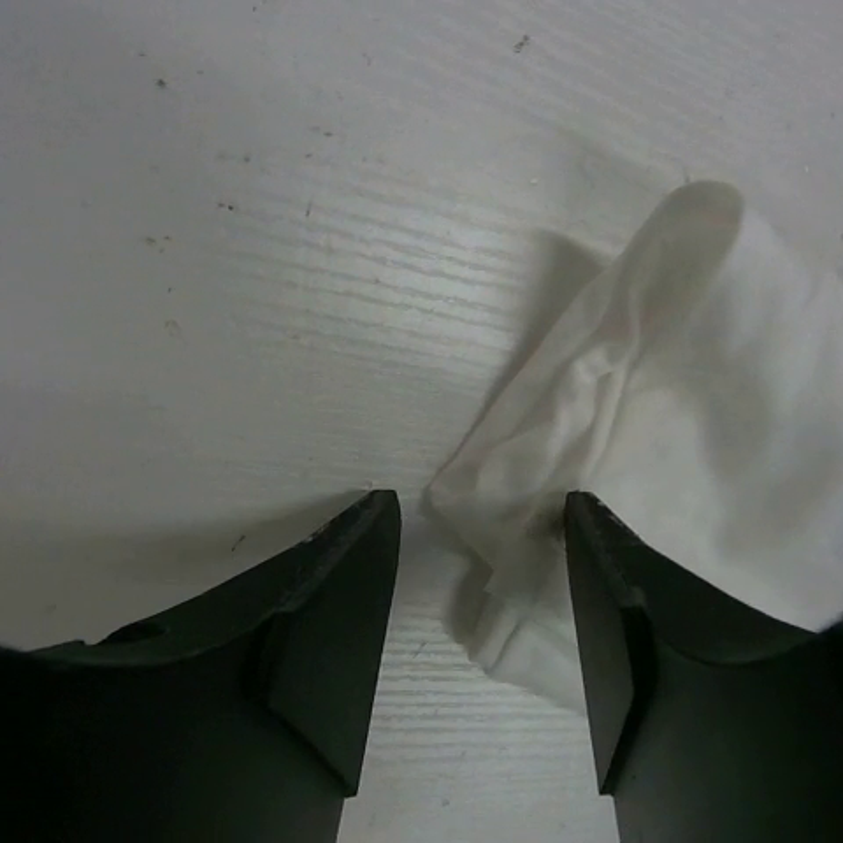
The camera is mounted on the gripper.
Query: How far is the garment at (x=713, y=387) from my fingertips, in centimeters? Answer in JSON.
Result: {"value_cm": 5.7}
